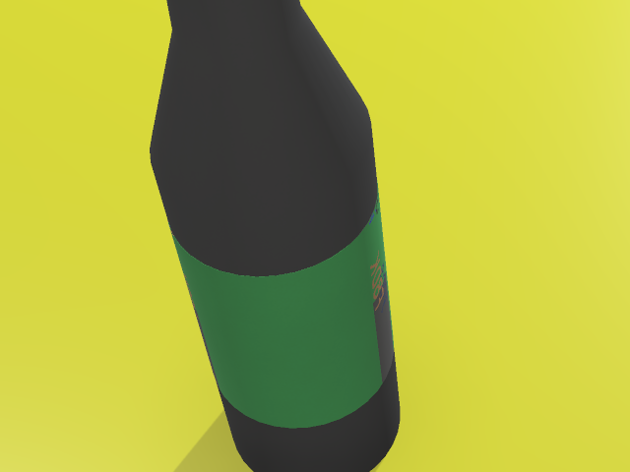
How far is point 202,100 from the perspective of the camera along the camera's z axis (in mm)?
294

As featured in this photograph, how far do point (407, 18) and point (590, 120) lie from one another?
10.7 centimetres

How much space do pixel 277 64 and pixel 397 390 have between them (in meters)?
0.16

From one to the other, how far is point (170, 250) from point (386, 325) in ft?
0.46

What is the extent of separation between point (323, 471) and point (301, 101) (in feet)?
0.50

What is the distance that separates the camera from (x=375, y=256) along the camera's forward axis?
0.35 meters

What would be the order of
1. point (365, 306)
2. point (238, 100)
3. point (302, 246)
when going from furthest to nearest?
point (365, 306), point (302, 246), point (238, 100)

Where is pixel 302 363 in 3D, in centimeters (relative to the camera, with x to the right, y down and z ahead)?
(-0.4, 3.7, 35.4)

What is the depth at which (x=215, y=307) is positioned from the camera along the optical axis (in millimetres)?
343

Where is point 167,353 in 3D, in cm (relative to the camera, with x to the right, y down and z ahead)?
(-5.5, 4.4, 45.5)

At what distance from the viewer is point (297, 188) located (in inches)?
11.98

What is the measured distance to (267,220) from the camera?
1.008 feet

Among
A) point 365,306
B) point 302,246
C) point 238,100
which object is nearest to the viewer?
point 238,100

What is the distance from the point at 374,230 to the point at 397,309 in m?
0.12

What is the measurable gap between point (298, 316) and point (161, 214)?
177 mm

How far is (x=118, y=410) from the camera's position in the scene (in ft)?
1.44

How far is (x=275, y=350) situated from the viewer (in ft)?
1.15

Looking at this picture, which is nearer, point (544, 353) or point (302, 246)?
point (302, 246)

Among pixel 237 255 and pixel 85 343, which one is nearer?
pixel 237 255

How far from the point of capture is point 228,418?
40.5 cm

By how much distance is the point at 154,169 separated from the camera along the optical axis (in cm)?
32.1

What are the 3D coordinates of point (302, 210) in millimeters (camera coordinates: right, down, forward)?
(-3, -6, 308)
